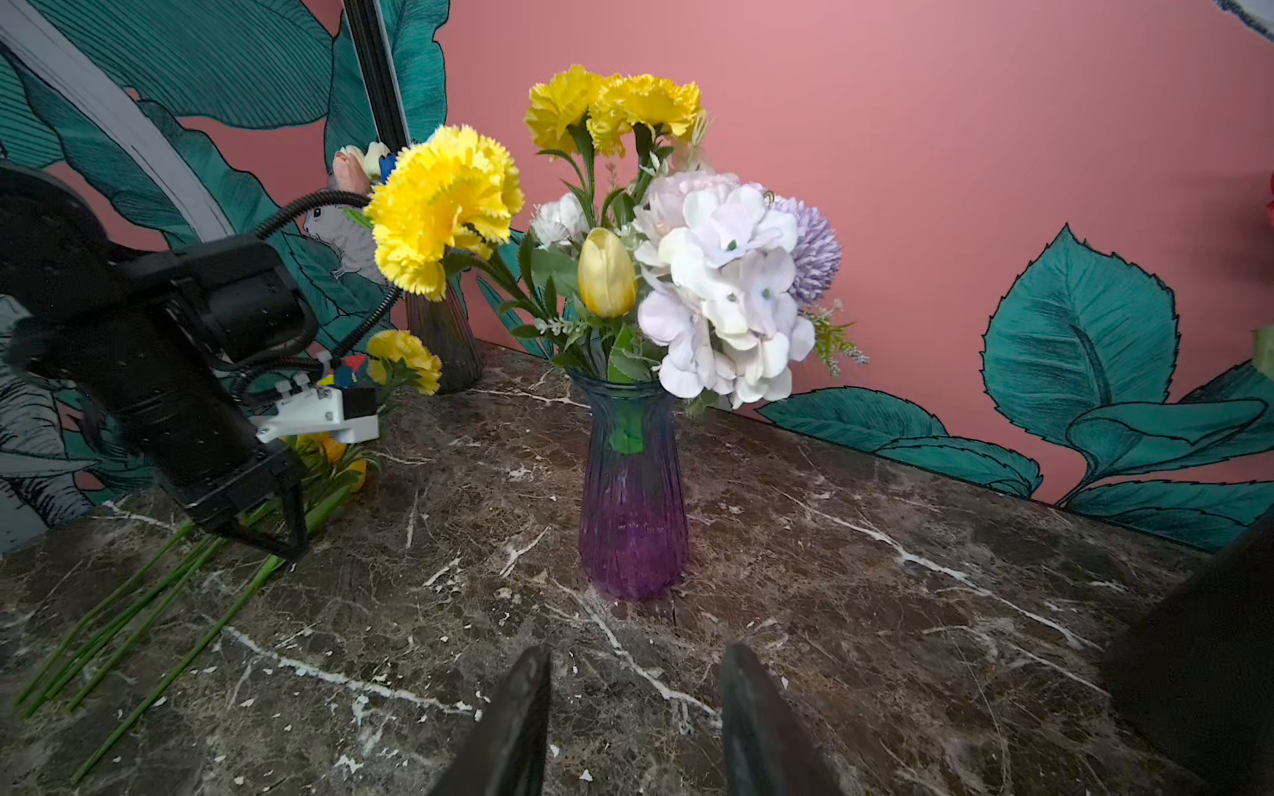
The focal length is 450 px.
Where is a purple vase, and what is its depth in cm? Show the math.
Location: (634, 524)
Edge pixels: (583, 487), (683, 481)
Size in the image = √((683 - 583)² + (487 - 481)²) = 100 px
Physical size ≈ 8.5 cm
Depth = focal length × physical size / size in the image = 450 × 8.5 / 100 = 38.2 cm
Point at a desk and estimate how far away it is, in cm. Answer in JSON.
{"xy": [861, 619], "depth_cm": 39.9}
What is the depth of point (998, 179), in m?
0.437
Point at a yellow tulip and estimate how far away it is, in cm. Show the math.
Location: (608, 271)
Edge pixels: (577, 272), (636, 272)
Size in the image = 636 - 577 = 59 px
Physical size ≈ 3.1 cm
Depth = focal length × physical size / size in the image = 450 × 3.1 / 59 = 23.6 cm
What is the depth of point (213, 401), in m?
0.300
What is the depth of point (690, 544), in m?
0.468
